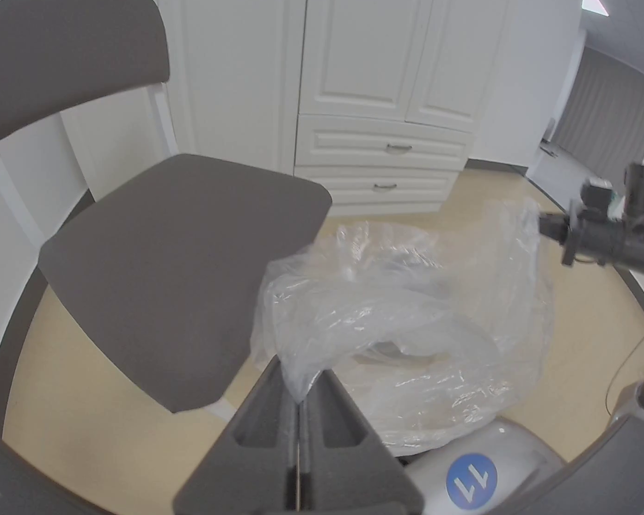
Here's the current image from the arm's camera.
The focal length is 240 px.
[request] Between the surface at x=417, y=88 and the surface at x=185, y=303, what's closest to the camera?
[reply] The surface at x=185, y=303, it seems.
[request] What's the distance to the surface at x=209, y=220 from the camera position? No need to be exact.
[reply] 31cm from the camera.
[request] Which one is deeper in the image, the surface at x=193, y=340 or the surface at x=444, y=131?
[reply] Looks like the surface at x=444, y=131.
